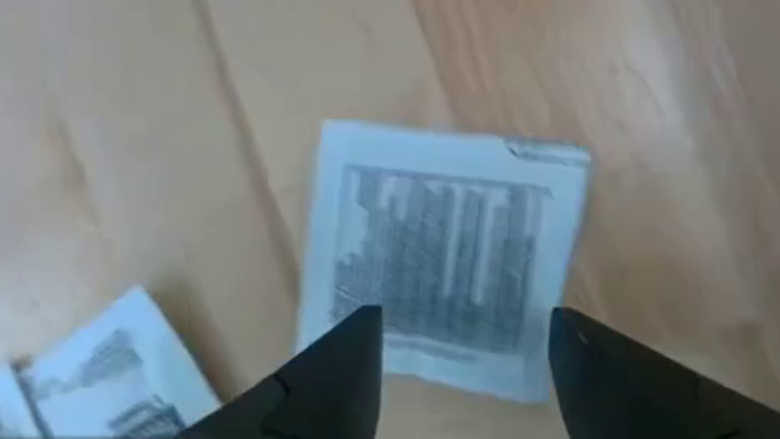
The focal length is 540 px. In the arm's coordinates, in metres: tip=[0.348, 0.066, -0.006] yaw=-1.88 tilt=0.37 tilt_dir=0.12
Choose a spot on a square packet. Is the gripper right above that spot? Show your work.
Square packet: pixel (441, 258)
Where the gripper would land: (476, 316)
Error right in the picture ≈ -0.007 m
Error up in the picture ≈ 0.012 m
Picture right, in the arm's axes = (cos(yaw), sin(yaw)) = (cos(-1.88), sin(-1.88)) = (-0.304, -0.953)
Picture up, in the arm's axes = (-sin(yaw), cos(yaw)) = (0.953, -0.304)
Move = error right · picture right + error up · picture up = -0.007 · (-0.304, -0.953) + 0.012 · (0.953, -0.304) = (0.014, 0.003) m
Goal = tip + move = (0.348, 0.066) + (0.014, 0.003) = (0.362, 0.069) m
Length of the move = √(0.014² + 0.003²) = 0.014 m
Lined up (within 0.02 m)? 0.014 < 0.02, so yes
